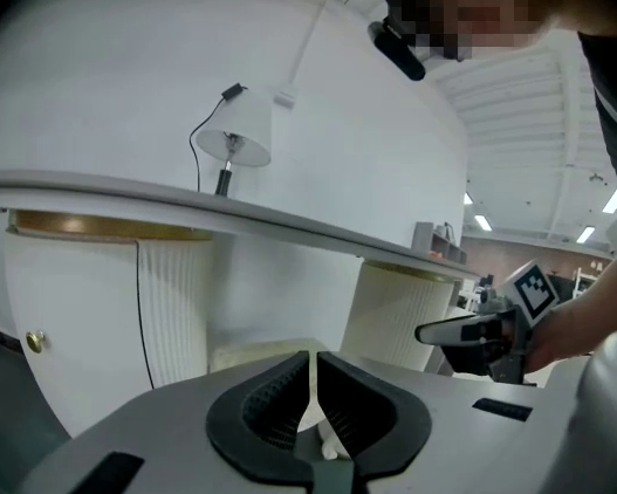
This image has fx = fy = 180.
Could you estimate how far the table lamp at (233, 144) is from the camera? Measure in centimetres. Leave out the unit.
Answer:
44.3
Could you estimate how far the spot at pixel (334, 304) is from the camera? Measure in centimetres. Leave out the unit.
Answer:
86.9
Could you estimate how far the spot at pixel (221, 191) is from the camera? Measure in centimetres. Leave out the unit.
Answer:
45.9
